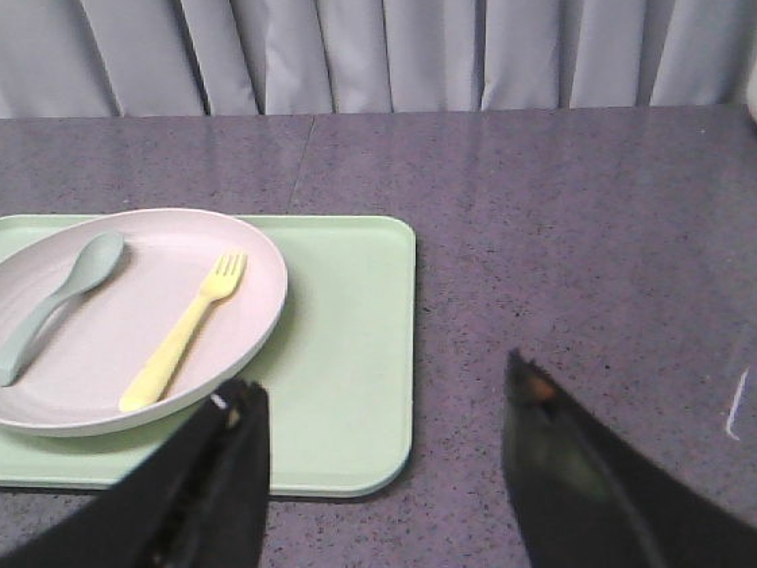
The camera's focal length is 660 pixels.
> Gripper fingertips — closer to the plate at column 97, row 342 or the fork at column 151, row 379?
the fork
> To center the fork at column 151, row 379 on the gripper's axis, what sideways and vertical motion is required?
13.9 cm left / 15.6 cm down
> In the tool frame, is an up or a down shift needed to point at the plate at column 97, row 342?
down
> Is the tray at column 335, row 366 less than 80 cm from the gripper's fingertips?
yes
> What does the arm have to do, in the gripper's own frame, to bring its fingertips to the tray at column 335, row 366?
2.6 cm left / 15.6 cm down / 27.5 cm forward
